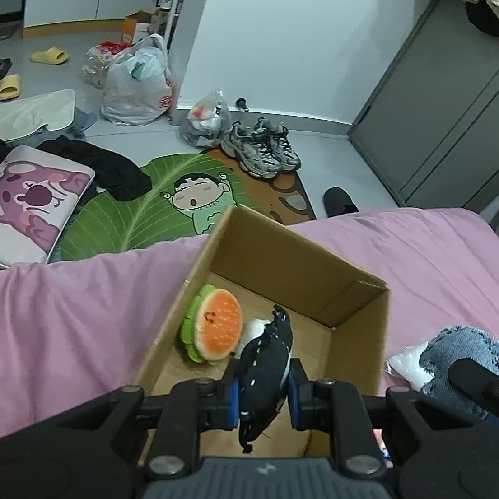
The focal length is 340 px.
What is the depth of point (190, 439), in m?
0.070
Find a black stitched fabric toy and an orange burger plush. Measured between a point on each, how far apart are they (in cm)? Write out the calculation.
Black stitched fabric toy: pixel (266, 365), depth ≈ 12.9 cm
Orange burger plush: pixel (215, 326), depth ≈ 25.4 cm
Offset across the image ≈ 3.8 cm
Depth offset = 25.4 - 12.9 = 12.5 cm
Distance = √(offset across the image² + depth offset²) = √(3.8² + 12.5²) = 13.1 cm
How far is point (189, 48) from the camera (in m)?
0.902
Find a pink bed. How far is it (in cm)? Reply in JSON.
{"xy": [21, 315], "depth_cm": 23.0}
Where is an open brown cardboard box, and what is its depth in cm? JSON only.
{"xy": [360, 347], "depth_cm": 27.3}
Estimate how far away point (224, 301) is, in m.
0.266
